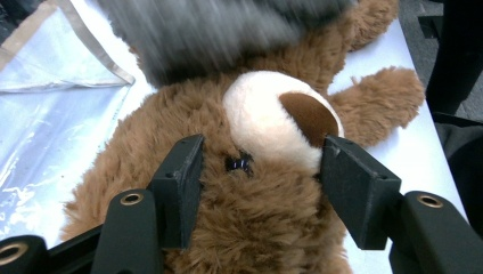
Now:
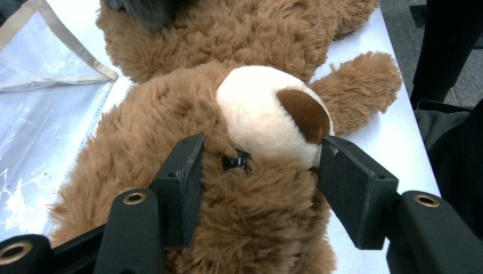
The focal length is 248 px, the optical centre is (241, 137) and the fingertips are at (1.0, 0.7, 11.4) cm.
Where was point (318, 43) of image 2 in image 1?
[334, 50]
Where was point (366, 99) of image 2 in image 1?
[388, 112]
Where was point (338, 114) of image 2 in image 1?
[359, 126]
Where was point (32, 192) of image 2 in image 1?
[48, 193]
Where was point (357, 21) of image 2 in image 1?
[375, 31]
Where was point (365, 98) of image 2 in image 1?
[387, 111]
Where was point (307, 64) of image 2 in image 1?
[322, 71]
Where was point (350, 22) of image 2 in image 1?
[368, 32]
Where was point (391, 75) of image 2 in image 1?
[415, 90]
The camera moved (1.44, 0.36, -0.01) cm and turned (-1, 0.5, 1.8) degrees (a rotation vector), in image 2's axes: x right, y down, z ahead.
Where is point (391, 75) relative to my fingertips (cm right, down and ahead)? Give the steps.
In image 1: (415, 90)
Lens distortion: small
Corrected for the turn = (415, 90) rotated by (1, -0.5, -1.8) degrees = (411, 80)
Disparity in x = 411 - 391 = 20 px
Pixels from centre = 411 - 241 = 170 px
Depth = (focal length * move right - pixels from centre * move ahead) / disparity = (248 * 1.44 - 170 * (-0.01)) / 20 = (357.12 - (-1.7)) / 20 = 358.82 / 20 = 17.9 cm
Right of the camera = (x - centre x) * depth / focal length = (391 - 241) * 17.9 / 248 = 10.8 cm
Down from the camera = (y - centre y) * depth / focal length = (75 - 137) * 17.9 / 248 = -4.5 cm
From the fingertips = (right, down, depth) - fingertips = (10.8, -4.5, 17.9) - (1.0, 0.7, 11.4) = (9.8, -5.2, 6.5) cm
If I closed now, would that point be between the fingertips? no
